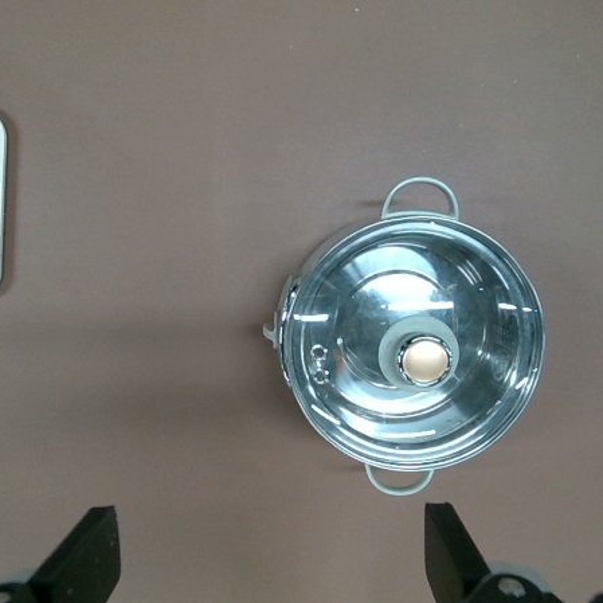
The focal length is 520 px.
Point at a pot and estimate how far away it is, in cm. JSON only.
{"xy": [406, 332], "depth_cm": 44.2}
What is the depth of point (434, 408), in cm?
56.0
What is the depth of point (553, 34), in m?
0.560
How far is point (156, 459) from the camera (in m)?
0.644
